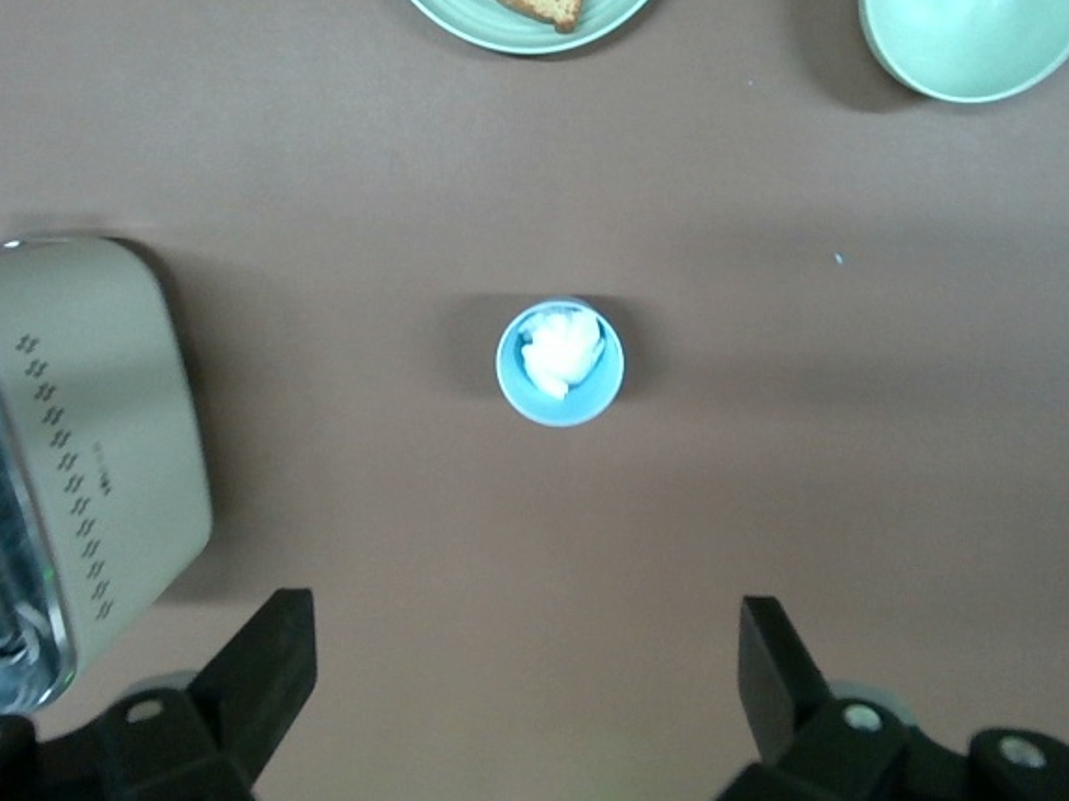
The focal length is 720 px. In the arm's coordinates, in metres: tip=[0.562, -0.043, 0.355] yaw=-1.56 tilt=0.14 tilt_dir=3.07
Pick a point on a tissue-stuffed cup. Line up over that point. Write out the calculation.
Tissue-stuffed cup: pixel (561, 362)
Going straight down, the gripper lands at: (563, 344)
Error right in the picture ~ -0.001 m
Error up in the picture ~ -0.013 m
Picture right, in the arm's axes = (cos(yaw), sin(yaw)) = (cos(-1.56), sin(-1.56)) = (0.011, -1.000)
Picture up, in the arm's axes = (-sin(yaw), cos(yaw)) = (1.000, 0.011)
Move = error right * picture right + error up * picture up = -0.001 * (0.011, -1.000) + (-0.013) * (1.000, 0.011) = (-0.013, 0.001) m
New position = tip + move = (0.562, -0.043) + (-0.013, 0.001) = (0.549, -0.042) m
Distance to move = sqrt((-0.013)**2 + 0.001**2) = 0.013 m
Lined up to begin with (within 0.02 m)? 0.013 < 0.02, so yes
